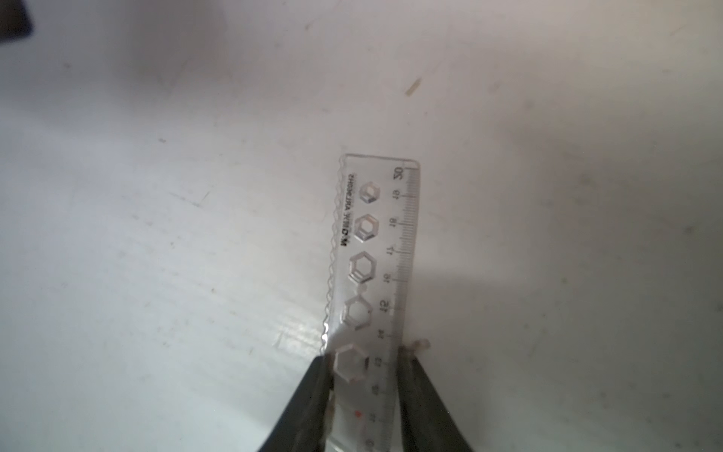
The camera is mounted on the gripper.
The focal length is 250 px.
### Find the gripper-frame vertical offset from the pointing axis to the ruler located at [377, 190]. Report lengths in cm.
5.8cm up

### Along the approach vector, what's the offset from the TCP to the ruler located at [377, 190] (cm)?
2.2cm

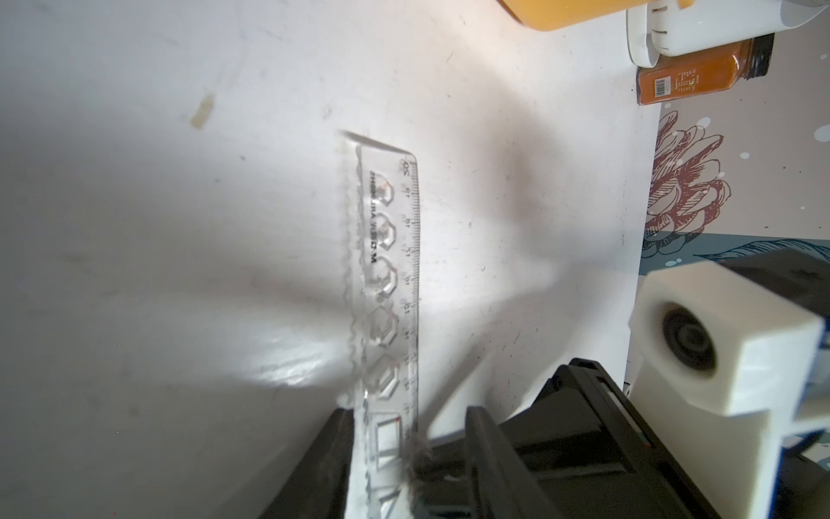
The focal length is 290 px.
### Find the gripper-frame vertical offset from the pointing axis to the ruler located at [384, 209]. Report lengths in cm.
5.6cm up

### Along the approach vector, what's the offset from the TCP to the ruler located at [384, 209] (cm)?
3.2cm

